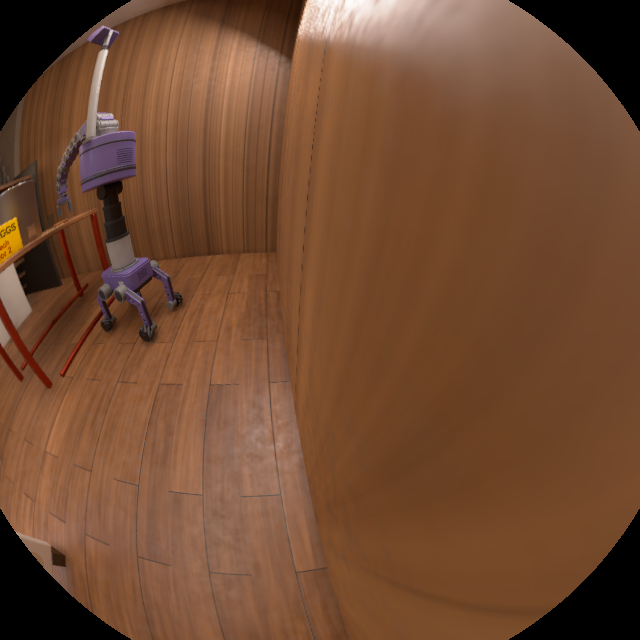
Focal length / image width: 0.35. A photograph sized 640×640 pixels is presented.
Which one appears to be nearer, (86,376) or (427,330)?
(427,330)

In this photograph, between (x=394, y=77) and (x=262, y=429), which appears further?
(x=262, y=429)

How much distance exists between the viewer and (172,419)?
738mm

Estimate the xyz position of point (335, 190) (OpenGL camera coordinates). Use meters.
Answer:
(0.018, 0.149, -0.227)

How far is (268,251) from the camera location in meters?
2.192

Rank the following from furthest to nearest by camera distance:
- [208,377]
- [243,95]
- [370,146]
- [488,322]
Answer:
[243,95]
[208,377]
[370,146]
[488,322]

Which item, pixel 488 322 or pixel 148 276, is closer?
pixel 488 322

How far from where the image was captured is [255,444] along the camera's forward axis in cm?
73.4

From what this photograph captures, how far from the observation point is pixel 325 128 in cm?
24.4

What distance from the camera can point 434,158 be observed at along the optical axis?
0.253 ft

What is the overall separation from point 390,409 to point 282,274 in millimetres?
1170

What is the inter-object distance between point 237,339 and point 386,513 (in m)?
1.163

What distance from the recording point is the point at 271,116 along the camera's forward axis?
135.3 cm

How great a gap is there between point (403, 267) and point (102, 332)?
5.912ft

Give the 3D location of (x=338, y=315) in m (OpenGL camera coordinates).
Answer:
(0.020, 0.005, -0.245)

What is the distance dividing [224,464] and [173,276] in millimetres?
1674

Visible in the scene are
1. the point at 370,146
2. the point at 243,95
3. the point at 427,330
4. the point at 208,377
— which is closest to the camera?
the point at 427,330

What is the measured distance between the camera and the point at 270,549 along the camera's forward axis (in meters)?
0.425

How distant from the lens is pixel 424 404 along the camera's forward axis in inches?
4.02

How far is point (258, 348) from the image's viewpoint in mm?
1139

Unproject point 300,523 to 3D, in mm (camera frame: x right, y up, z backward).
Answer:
(-64, -664, -515)

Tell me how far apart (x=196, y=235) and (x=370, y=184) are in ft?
7.513
